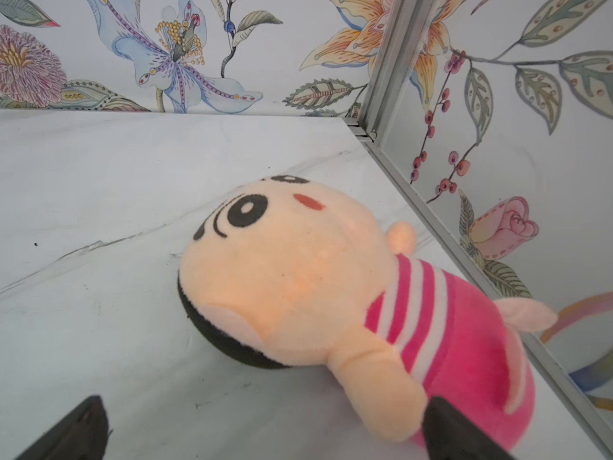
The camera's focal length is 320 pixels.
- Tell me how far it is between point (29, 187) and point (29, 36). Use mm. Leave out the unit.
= 201
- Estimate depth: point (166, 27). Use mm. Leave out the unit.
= 365
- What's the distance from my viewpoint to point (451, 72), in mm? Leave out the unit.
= 400
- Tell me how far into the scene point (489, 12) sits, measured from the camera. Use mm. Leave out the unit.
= 353
